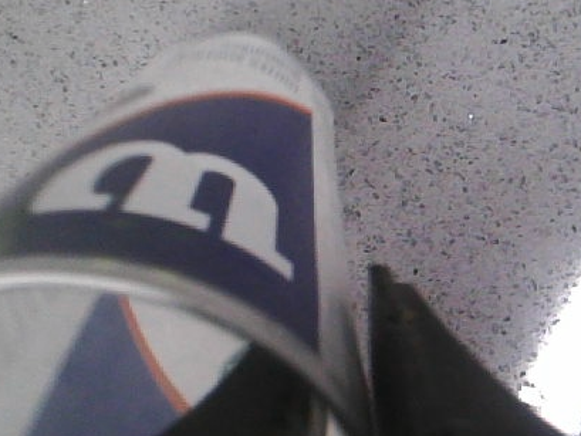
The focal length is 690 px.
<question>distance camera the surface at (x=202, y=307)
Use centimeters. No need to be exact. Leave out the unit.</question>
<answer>9</answer>
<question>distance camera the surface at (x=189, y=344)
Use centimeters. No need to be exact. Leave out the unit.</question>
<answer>15</answer>
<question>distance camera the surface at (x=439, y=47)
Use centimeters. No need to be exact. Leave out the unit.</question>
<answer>29</answer>
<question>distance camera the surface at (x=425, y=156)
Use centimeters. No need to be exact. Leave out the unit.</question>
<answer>28</answer>
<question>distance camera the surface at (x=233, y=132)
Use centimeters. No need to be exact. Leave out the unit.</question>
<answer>13</answer>
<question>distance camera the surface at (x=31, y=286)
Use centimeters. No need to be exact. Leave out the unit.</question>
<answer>9</answer>
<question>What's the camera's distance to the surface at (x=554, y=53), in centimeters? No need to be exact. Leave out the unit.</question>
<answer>27</answer>
